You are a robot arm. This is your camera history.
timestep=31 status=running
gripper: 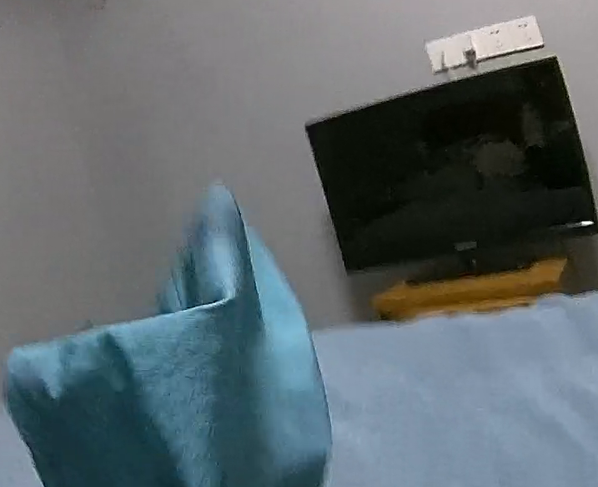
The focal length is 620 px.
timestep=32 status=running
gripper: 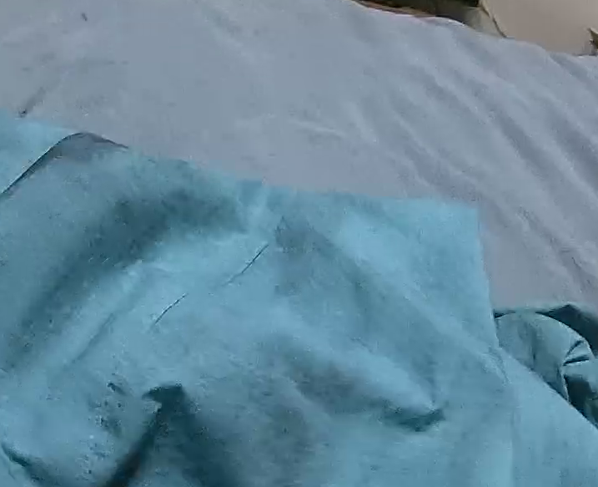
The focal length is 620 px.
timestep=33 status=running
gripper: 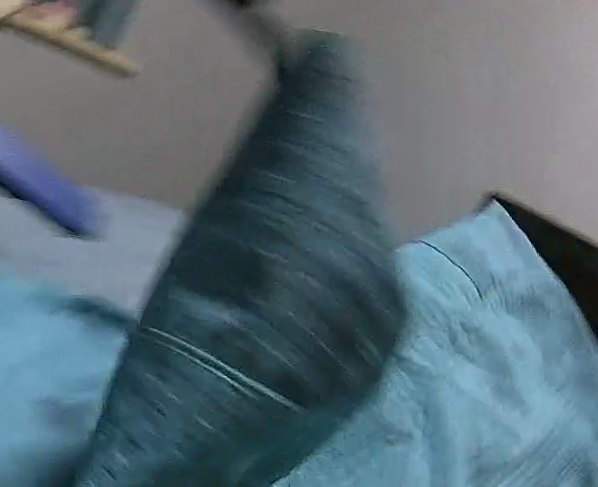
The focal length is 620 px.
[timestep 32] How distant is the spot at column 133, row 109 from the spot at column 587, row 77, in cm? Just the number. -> 63
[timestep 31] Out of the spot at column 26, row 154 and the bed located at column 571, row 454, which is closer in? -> bed located at column 571, row 454
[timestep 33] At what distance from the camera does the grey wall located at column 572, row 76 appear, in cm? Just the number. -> 207
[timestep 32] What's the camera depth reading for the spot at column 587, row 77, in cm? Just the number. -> 78
